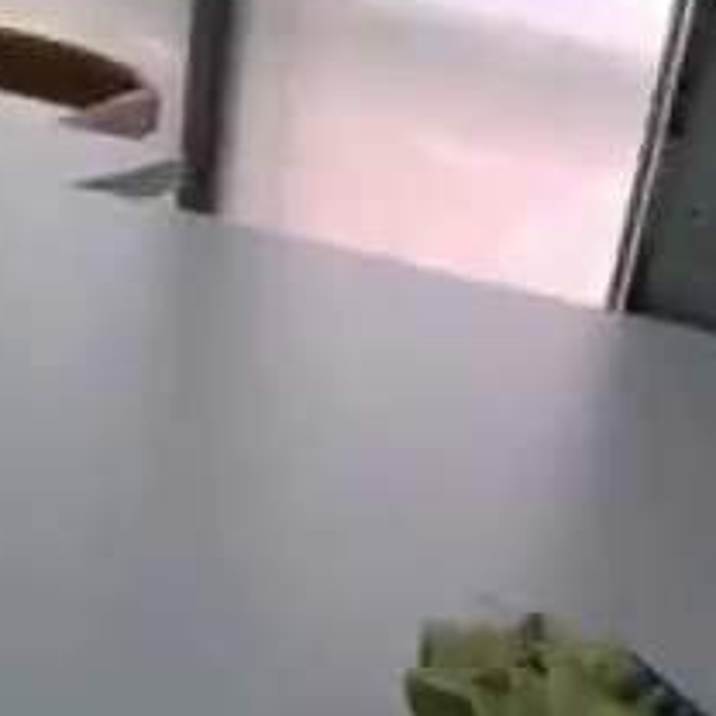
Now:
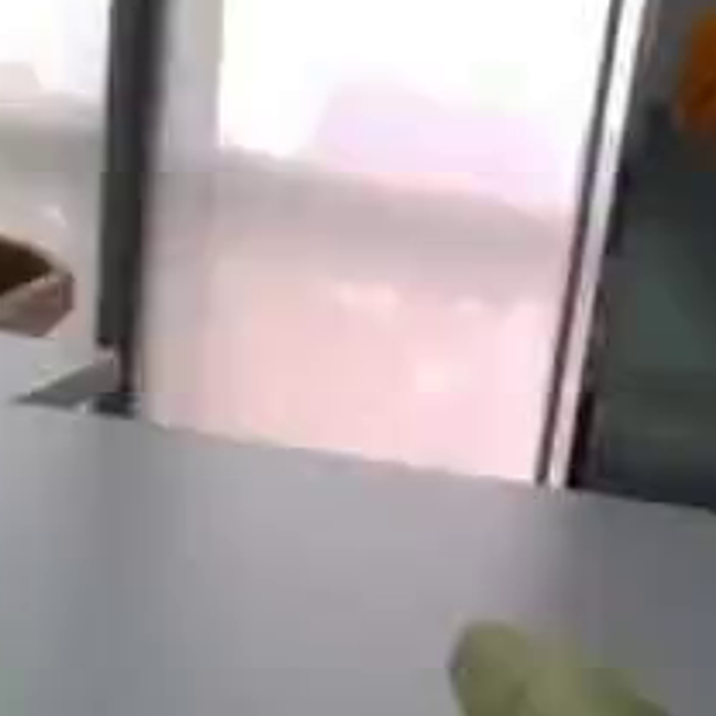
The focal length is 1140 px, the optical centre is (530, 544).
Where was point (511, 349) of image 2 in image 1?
[585, 188]
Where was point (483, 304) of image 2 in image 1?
[559, 143]
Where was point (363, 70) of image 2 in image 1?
out of view
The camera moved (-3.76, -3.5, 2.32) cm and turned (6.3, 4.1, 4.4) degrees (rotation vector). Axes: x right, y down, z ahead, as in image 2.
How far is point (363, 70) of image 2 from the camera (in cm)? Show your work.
Match in image 1: out of view, so can't triangulate
Estimated depth ≈ 163.6 cm
